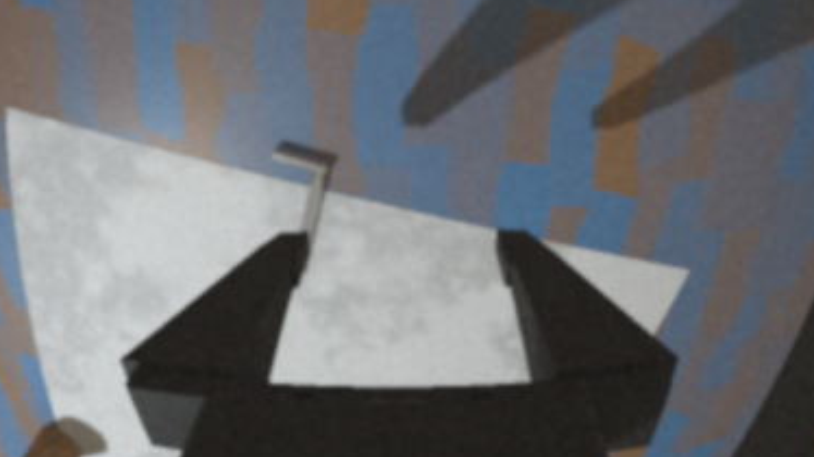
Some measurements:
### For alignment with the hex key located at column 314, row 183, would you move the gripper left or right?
Left

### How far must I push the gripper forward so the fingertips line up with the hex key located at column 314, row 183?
3.9 cm

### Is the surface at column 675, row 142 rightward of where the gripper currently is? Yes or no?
Yes

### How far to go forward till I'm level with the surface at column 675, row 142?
4.0 cm

